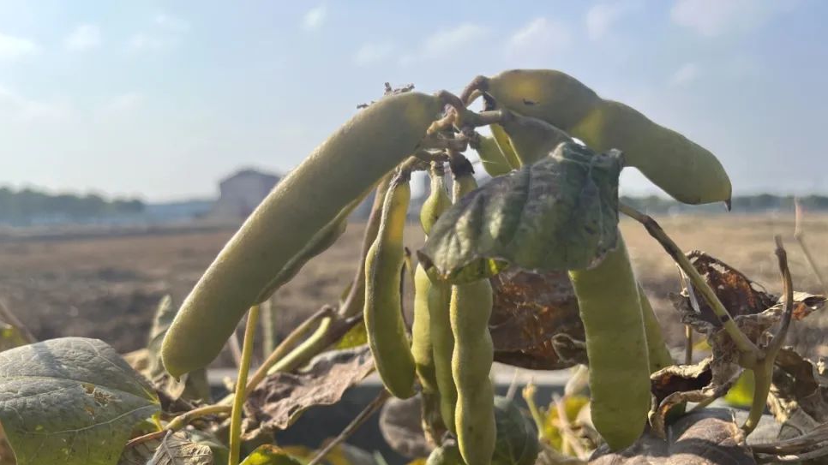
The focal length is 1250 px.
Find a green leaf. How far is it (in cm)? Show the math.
Pixel: (530, 218)
Opposite edges: (421, 261), (617, 183)
Size in the image = √((617 - 421)² + (261 - 183)²) = 211 px
Physical size ≈ 5.6 cm
Depth = focal length · physical size / size in the image = 1250 · 5.6 / 211 = 33.2 cm
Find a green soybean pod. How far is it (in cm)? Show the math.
Pixel: (293, 222)
Opposite edges: (163, 358), (418, 94)
Size in the image = √((418 - 163)² + (358 - 94)²) = 367 px
Physical size ≈ 10.3 cm
Depth = focal length · physical size / size in the image = 1250 · 10.3 / 367 = 35.1 cm
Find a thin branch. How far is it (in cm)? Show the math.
Pixel: (772, 347)
Opposite edges: (750, 432), (782, 240)
Size in the image = √((782 - 750)² + (432 - 240)²) = 195 px
Physical size ≈ 6.3 cm
Depth = focal length · physical size / size in the image = 1250 · 6.3 / 195 = 40.4 cm
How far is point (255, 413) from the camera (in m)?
0.512
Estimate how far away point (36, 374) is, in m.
0.408
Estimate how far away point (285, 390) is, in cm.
52.8
